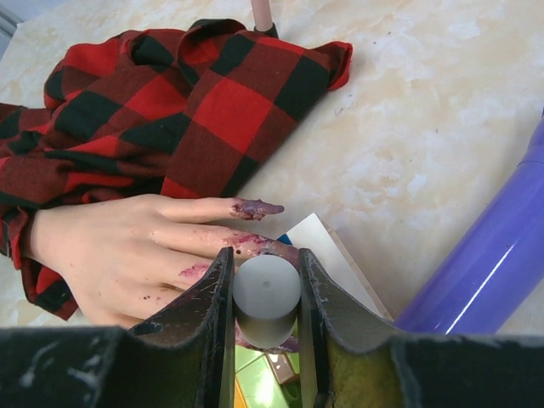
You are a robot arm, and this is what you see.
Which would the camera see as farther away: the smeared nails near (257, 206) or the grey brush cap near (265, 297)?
the smeared nails
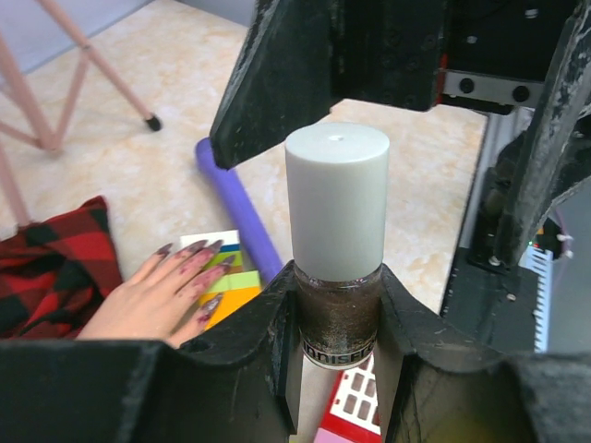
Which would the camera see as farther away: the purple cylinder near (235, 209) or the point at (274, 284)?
the purple cylinder near (235, 209)
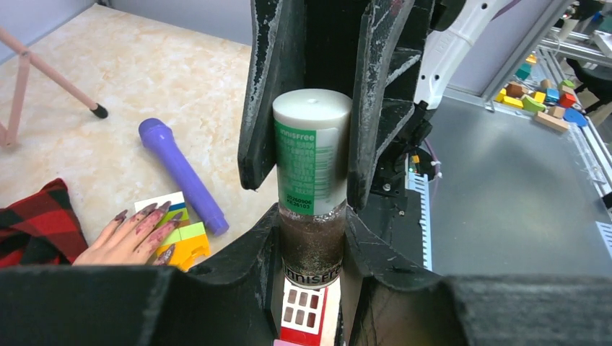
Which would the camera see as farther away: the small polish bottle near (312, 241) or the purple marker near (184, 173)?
the purple marker
